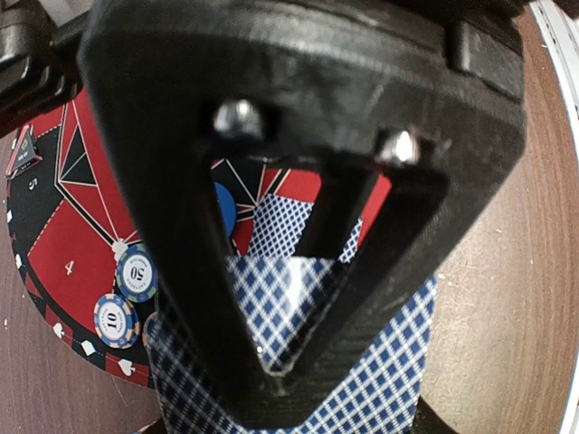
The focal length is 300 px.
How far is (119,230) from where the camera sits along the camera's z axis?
0.203 m

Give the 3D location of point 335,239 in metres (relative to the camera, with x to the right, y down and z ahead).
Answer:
(0.011, 0.004, 0.088)

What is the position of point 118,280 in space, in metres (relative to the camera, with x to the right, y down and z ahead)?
(-0.128, 0.039, 0.190)

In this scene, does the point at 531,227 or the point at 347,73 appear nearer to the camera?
the point at 347,73

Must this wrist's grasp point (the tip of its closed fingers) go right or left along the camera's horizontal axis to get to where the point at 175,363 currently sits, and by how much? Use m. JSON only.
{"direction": "left", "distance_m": 0.025}

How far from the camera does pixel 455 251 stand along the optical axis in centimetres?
17.3

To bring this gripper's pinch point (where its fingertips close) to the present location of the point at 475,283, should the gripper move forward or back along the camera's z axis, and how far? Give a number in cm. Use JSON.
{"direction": "forward", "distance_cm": 7.4}

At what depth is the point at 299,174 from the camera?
0.191 m

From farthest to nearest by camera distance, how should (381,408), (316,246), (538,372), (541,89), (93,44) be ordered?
(541,89), (538,372), (316,246), (381,408), (93,44)

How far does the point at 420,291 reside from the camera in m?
0.059

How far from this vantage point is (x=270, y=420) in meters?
0.057

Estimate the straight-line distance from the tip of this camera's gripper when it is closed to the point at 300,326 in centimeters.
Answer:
4.7

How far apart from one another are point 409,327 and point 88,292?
9.39 inches

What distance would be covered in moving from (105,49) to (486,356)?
22.0 cm

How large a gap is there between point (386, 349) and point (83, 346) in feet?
0.807

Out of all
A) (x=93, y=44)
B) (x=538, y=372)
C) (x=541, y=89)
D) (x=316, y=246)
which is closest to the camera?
(x=93, y=44)

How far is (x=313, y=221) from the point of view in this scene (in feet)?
0.305

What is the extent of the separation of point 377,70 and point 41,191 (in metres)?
0.327

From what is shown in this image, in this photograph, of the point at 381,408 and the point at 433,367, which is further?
the point at 433,367

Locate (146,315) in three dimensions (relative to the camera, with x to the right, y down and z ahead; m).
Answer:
(-0.106, 0.062, 0.189)

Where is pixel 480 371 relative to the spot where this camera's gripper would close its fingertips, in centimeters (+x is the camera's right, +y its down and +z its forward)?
(11.7, 4.0, 6.4)

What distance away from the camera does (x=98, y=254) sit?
203mm

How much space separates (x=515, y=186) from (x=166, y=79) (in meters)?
0.220

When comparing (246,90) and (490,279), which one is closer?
(246,90)

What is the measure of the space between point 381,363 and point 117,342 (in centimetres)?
20.0

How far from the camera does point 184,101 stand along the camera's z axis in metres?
0.028

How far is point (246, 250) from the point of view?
186mm
